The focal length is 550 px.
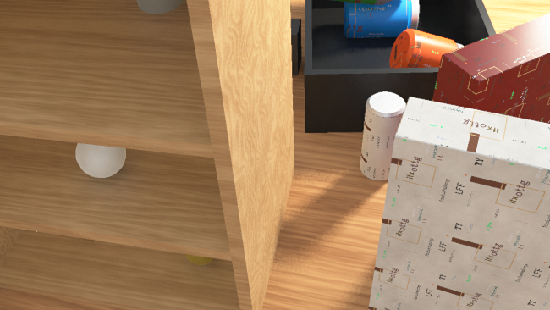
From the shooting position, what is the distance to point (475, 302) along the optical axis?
57.1cm

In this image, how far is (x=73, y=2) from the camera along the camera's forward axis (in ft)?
2.074

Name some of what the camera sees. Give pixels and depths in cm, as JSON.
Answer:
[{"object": "can", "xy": [380, 134], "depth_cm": 77.4}, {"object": "jar", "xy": [381, 18], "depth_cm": 105.0}, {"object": "ball", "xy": [100, 159], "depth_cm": 60.4}]

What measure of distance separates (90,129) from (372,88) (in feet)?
1.638

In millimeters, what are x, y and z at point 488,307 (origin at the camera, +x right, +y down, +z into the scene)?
(216, 154, 568)

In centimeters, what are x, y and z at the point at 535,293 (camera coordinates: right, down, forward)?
(24.3, 13.0, 52.8)

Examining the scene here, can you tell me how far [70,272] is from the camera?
0.730 metres

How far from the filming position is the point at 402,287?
0.602m

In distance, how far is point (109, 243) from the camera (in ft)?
2.498

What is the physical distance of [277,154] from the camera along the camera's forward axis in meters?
0.694

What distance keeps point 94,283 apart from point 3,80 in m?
0.307

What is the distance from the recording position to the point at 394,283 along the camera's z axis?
601 mm

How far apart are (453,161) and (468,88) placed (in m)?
0.149

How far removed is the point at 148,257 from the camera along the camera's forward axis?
2.433 ft
